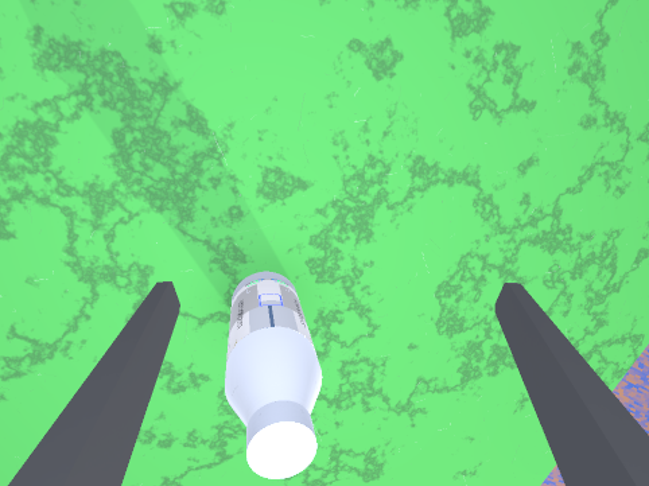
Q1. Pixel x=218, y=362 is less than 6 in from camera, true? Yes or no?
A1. no

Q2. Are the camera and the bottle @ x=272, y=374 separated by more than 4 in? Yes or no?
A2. yes

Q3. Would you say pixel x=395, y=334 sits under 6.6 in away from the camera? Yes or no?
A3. no

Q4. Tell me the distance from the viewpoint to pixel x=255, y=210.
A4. 10.8 in

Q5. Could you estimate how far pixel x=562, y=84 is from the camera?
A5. 11.6 in

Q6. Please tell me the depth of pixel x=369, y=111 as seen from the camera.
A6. 10.7 in

